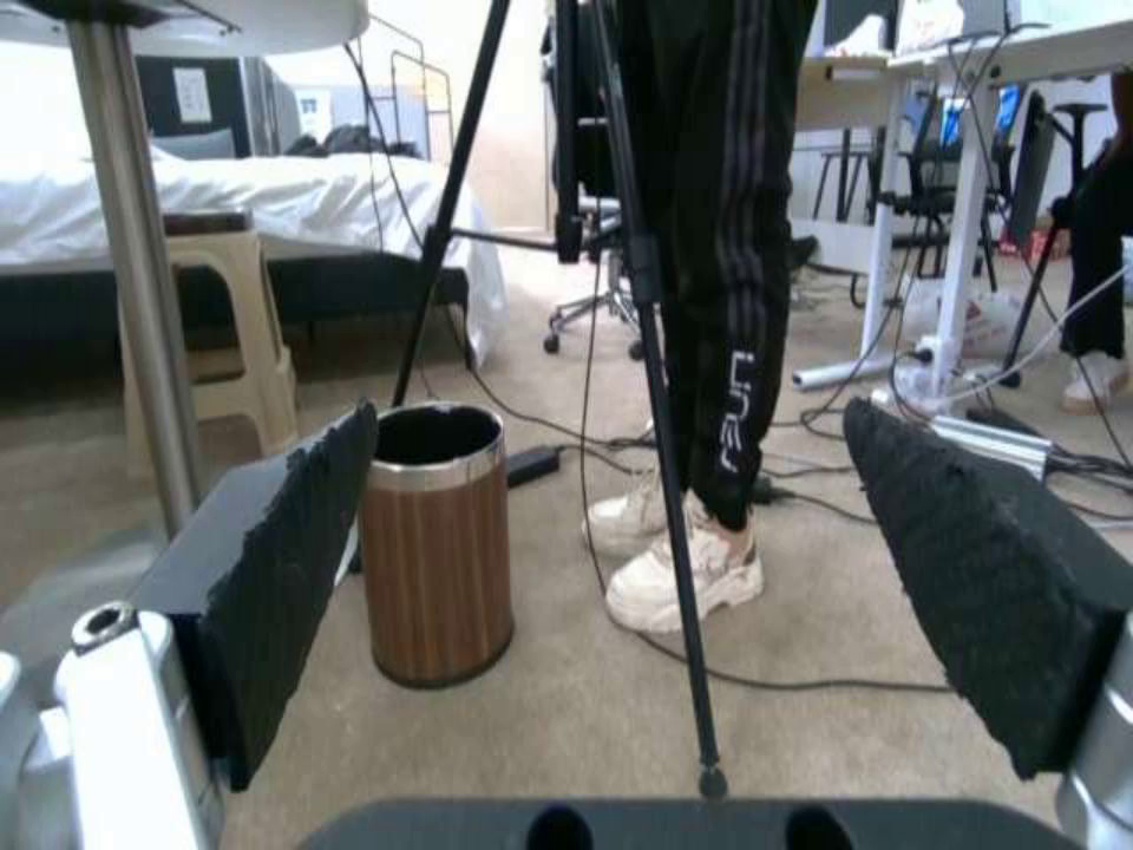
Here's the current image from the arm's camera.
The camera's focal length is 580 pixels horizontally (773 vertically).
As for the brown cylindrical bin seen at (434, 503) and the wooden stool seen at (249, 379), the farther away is the wooden stool.
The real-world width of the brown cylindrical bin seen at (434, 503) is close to 20.1 cm.
